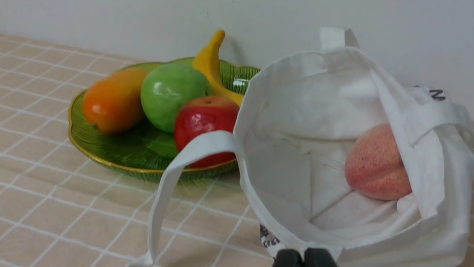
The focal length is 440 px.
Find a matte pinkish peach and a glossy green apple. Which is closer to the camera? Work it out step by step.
Matte pinkish peach: pixel (378, 162), depth ≈ 40.2 cm
Glossy green apple: pixel (173, 94), depth ≈ 48.0 cm
Depths: 40.2 < 48.0
Answer: matte pinkish peach
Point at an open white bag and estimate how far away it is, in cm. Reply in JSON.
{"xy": [405, 256], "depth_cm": 32.3}
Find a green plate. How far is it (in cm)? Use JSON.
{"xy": [121, 153], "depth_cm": 49.3}
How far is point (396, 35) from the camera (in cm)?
54.2
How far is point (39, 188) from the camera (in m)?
0.443
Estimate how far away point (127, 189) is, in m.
0.447
